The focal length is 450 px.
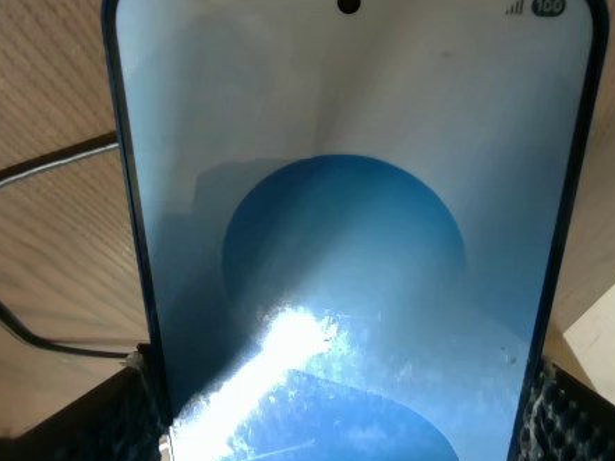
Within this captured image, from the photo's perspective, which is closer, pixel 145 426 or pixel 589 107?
pixel 589 107

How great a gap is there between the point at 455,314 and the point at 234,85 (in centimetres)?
5.6

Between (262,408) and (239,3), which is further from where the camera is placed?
(262,408)

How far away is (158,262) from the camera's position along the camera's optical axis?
0.086m

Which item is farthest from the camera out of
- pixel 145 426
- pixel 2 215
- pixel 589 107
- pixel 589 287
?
pixel 589 287

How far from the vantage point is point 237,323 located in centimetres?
9.0

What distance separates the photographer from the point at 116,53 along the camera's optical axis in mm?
74

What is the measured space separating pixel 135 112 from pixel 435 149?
0.164ft

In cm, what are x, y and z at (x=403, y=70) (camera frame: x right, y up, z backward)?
(1.5, 2.5, -7.0)

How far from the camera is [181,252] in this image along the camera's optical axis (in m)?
0.085

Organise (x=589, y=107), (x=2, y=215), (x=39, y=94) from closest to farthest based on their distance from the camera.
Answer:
(x=589, y=107) < (x=39, y=94) < (x=2, y=215)

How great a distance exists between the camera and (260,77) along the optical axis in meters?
0.073

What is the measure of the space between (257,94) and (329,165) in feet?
0.054

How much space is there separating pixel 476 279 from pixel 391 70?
40 millimetres

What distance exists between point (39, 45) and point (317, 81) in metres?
0.111

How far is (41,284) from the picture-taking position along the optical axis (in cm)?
24.8

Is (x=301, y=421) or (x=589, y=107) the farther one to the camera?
(x=301, y=421)

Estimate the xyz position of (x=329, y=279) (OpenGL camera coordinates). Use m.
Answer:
(0.004, -0.009, -0.084)

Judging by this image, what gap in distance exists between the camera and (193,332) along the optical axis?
0.300ft

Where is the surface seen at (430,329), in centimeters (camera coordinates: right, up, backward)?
(2.4, -1.9, -8.5)

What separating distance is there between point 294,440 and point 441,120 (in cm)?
7.5

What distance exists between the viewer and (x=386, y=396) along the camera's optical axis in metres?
0.092

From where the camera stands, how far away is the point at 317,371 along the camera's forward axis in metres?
0.092
